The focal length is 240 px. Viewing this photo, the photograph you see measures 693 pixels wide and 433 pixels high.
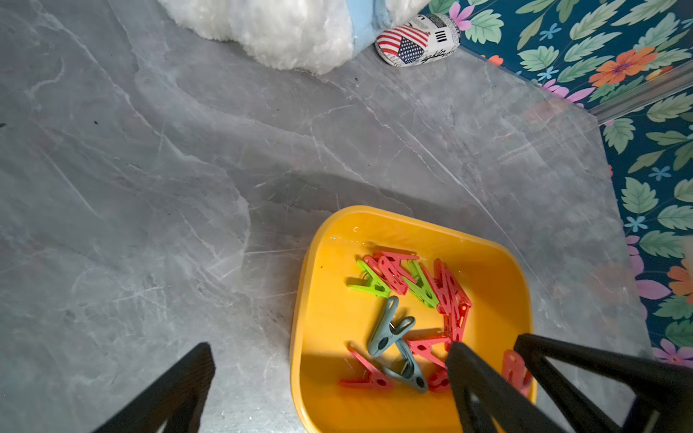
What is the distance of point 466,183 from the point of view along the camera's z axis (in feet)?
1.167

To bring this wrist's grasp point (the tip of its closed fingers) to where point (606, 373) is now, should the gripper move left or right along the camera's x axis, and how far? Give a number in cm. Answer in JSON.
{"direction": "right", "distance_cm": 14.5}

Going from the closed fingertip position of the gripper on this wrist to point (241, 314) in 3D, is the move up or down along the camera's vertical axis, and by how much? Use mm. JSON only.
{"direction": "down", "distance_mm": 29}

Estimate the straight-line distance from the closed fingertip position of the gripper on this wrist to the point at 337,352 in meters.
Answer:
0.154

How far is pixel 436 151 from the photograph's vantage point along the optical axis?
347 millimetres

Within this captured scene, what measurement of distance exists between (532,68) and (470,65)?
176mm

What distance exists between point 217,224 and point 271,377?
13.6 cm

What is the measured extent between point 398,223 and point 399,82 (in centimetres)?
23.0

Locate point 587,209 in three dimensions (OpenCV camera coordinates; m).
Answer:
(0.490, -0.016, 0.469)

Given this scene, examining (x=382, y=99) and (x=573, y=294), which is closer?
(x=382, y=99)

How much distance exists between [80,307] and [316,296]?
0.582 ft

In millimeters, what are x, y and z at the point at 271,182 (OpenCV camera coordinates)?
(-65, -34, 248)

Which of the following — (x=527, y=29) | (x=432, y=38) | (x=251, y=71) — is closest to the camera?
(x=251, y=71)

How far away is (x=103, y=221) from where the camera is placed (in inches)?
7.54

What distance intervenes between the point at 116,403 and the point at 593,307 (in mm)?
636

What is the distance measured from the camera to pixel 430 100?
36.4 centimetres

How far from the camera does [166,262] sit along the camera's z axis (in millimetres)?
201

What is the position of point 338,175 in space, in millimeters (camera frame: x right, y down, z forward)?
(3, -45, 278)

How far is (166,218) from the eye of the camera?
207 mm

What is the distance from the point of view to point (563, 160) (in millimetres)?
476

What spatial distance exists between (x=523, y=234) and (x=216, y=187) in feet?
1.437

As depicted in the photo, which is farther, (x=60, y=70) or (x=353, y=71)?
(x=353, y=71)

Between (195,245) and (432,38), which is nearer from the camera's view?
(195,245)

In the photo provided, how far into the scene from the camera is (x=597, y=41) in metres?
0.437

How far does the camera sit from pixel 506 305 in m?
0.260

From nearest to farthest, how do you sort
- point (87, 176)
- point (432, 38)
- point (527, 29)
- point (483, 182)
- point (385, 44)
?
point (87, 176) < point (385, 44) < point (432, 38) < point (483, 182) < point (527, 29)

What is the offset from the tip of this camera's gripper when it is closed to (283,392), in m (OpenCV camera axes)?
(-0.045, 0.092, 0.117)
